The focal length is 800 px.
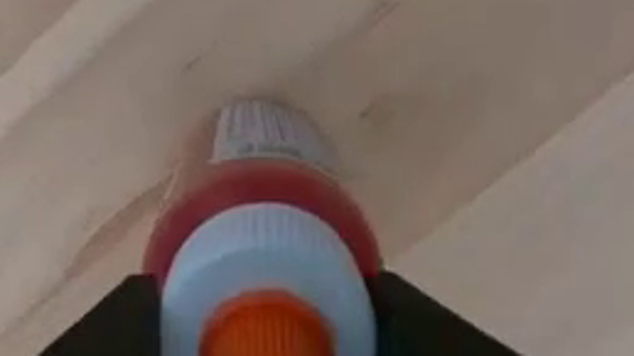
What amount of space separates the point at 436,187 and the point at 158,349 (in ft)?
0.352

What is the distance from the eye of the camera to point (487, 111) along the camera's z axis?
185 millimetres

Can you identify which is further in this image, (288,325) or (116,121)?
(116,121)

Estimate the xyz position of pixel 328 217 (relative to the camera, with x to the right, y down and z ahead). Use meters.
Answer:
(0.001, 0.005, 0.108)

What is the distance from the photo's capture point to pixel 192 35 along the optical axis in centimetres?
17.5

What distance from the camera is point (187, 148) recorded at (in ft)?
0.582

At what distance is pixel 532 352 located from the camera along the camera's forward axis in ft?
0.652

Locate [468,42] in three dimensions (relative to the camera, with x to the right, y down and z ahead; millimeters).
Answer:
(32, -29, 181)

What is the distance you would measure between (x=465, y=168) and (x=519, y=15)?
0.035 metres

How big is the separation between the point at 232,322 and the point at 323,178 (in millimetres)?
32

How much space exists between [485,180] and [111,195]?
0.086 m

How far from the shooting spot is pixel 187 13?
17.4 centimetres

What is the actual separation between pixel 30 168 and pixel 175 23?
4.8cm

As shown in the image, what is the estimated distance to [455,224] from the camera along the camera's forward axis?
0.190 m

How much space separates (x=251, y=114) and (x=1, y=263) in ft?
0.241

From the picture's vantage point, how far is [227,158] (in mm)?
126

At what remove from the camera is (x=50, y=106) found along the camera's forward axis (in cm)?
17.6

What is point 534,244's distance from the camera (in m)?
0.193

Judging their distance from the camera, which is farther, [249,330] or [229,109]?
[229,109]

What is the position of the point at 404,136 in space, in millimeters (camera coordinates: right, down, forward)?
(19, -9, 185)
